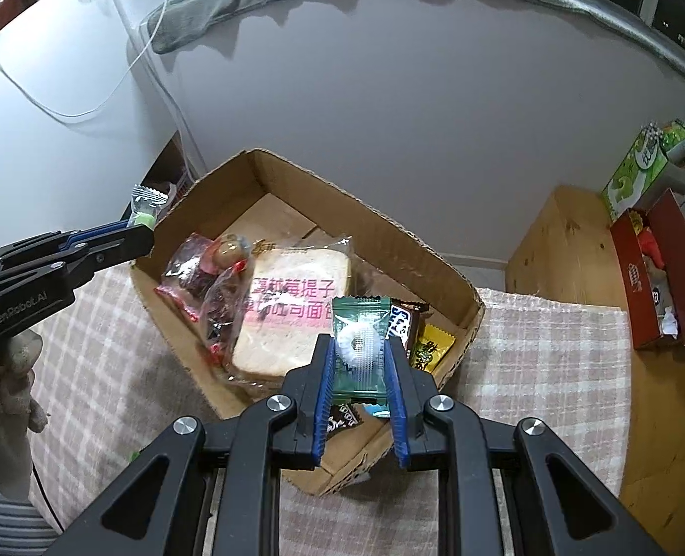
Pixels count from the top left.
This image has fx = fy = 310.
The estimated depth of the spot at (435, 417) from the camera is 0.073 m.
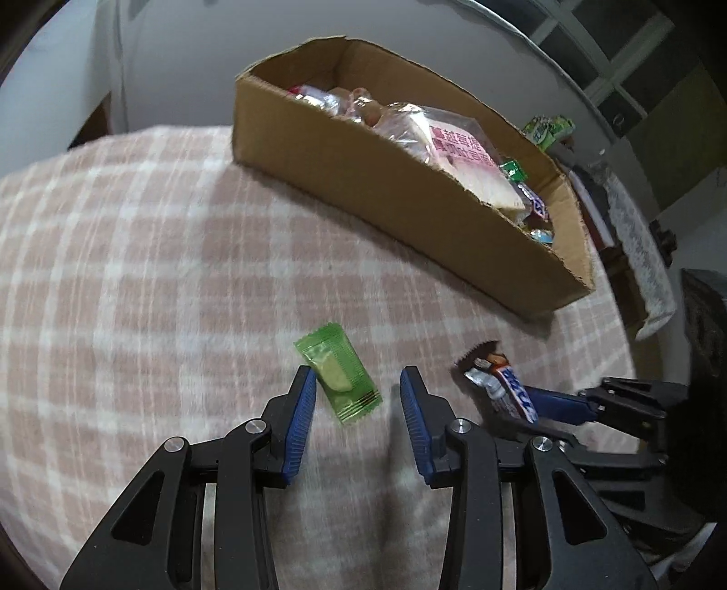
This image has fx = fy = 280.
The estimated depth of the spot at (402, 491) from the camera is 0.116 m.
